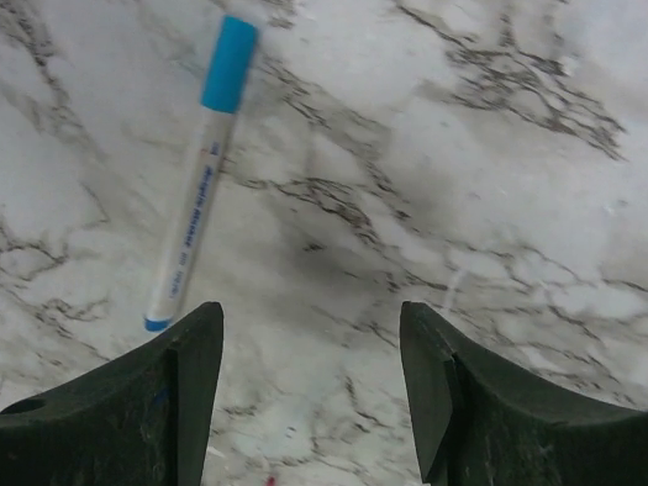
**The surface at <305, 255> — depth?**
Roughly 19 centimeters from the viewpoint.

**From the camera, how far is the surface at <496, 334>?**
Somewhere near 19 centimeters.

**distance the surface at <305, 255> and the surface at <249, 142>**
Straight line: 5 centimeters.

